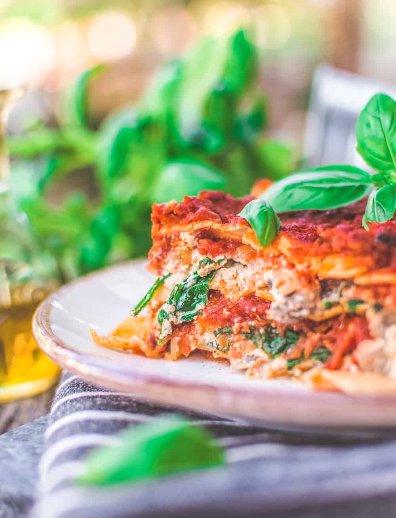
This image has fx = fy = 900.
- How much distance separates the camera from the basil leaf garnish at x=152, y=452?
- 11.2 in
